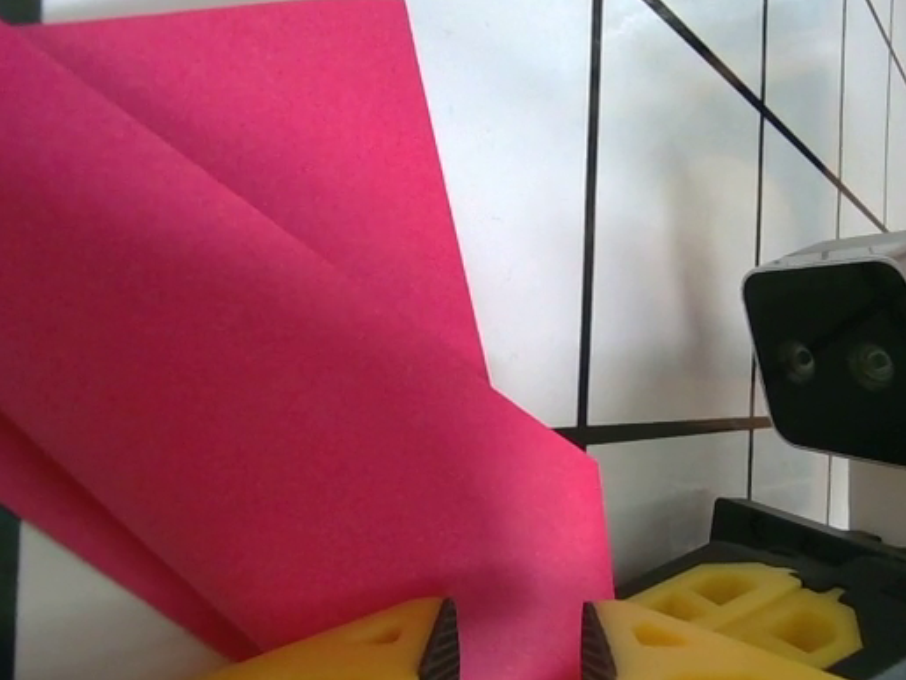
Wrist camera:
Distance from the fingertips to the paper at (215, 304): 0.06 metres.
